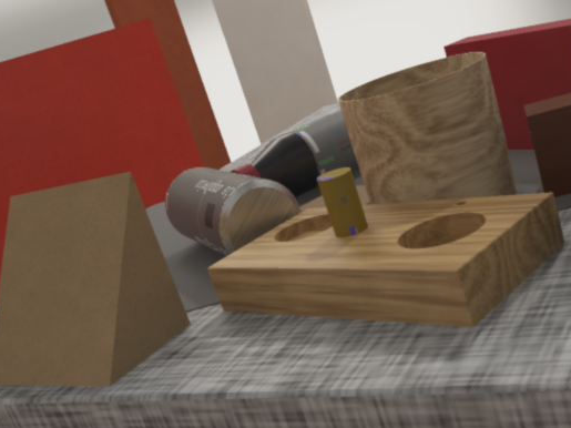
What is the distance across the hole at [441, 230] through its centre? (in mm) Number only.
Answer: 42
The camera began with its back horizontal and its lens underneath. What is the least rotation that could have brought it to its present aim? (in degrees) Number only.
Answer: 76
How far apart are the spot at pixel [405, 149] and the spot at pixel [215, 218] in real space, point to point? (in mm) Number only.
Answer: 122
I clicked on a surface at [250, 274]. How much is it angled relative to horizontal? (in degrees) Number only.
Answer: 88
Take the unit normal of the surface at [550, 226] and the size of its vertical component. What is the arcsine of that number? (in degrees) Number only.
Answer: 0
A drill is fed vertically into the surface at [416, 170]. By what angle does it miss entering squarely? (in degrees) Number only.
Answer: 89
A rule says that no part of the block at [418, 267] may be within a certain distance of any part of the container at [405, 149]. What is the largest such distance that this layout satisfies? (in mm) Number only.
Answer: 8
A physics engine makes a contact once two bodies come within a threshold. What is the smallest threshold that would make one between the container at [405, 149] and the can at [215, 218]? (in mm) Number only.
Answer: 42
